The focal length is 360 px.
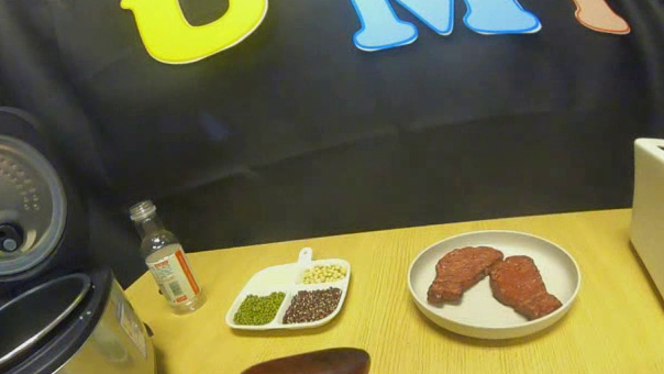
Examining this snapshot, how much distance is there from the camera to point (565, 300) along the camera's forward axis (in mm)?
283

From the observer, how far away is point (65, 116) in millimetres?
603

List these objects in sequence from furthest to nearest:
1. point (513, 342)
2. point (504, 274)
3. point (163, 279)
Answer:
point (163, 279) > point (504, 274) > point (513, 342)

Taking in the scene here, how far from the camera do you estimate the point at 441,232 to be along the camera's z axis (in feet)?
1.82

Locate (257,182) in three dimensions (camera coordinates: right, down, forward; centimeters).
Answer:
(-13.5, -1.2, 64.1)

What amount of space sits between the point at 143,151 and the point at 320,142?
0.35m

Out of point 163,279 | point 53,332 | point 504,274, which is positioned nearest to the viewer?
point 53,332

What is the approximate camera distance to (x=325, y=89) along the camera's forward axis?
1.902 feet

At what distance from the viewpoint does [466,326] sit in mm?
283

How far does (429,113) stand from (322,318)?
1.335 feet

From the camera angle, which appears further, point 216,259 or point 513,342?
point 216,259

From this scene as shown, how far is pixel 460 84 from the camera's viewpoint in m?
0.54

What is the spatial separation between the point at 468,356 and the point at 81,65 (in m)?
0.86

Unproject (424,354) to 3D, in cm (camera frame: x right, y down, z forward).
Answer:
(9.5, 17.1, 28.8)

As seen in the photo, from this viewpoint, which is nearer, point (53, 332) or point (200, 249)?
point (53, 332)

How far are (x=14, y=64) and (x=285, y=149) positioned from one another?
28.78 inches

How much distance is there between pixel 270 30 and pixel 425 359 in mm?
591

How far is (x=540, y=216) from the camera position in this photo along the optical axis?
52.5cm

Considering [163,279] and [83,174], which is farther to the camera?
[83,174]

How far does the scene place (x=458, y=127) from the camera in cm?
56.4

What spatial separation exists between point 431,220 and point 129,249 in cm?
65.6

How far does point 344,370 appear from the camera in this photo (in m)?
0.07

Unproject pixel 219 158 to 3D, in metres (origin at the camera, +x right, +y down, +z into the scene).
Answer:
(-0.206, -0.065, 0.634)
